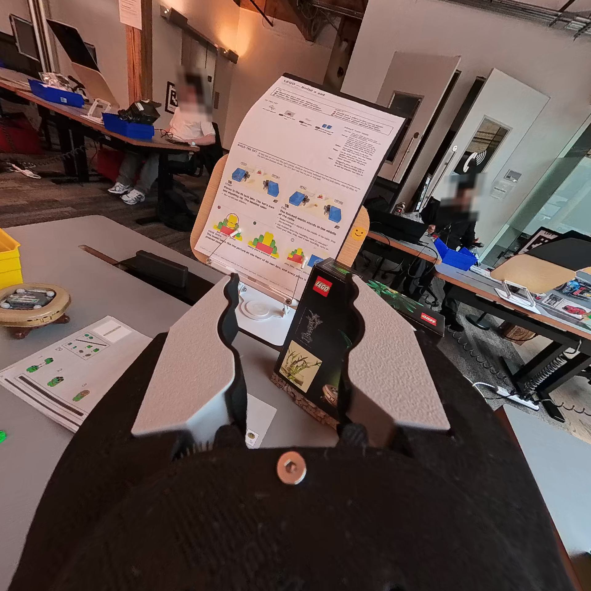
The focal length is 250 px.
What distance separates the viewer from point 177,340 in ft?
0.285

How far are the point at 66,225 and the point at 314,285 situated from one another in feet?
2.594

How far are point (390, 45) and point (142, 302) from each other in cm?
469.4

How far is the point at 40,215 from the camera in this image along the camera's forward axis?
195.0cm

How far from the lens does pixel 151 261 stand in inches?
24.02

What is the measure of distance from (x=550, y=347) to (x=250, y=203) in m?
2.465

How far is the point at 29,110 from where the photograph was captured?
3023mm

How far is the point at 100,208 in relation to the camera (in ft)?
7.676

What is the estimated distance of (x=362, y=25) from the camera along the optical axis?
11.081 feet

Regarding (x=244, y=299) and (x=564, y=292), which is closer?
(x=244, y=299)

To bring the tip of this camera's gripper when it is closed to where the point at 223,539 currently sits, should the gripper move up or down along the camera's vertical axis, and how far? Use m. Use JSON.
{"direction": "down", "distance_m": 0.054}

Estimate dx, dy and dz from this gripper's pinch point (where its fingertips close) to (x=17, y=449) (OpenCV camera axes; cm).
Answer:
(-33.7, 20.1, 14.8)

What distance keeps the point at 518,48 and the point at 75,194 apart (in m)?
5.206

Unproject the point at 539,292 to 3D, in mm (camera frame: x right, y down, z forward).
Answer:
(1512, -18, 1537)

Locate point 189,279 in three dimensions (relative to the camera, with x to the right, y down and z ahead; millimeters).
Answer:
(-290, -45, 679)

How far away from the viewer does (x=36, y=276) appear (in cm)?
52.9

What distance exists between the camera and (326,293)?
36.5 centimetres

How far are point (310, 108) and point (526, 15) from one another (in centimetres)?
441.4

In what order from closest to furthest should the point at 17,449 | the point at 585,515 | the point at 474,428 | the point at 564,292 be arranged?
the point at 474,428, the point at 17,449, the point at 585,515, the point at 564,292

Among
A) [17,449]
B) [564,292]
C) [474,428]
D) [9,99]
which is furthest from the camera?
[9,99]

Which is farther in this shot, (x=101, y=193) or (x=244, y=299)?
(x=101, y=193)

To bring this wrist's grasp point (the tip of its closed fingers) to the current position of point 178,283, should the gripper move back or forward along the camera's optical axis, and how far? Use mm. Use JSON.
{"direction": "forward", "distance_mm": 474}

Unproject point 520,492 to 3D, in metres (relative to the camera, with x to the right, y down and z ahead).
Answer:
(0.045, 0.040, 0.050)

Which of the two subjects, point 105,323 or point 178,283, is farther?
point 178,283

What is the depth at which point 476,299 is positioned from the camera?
61.28 inches

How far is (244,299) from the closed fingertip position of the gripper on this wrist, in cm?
53.3

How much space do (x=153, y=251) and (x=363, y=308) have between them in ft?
2.595
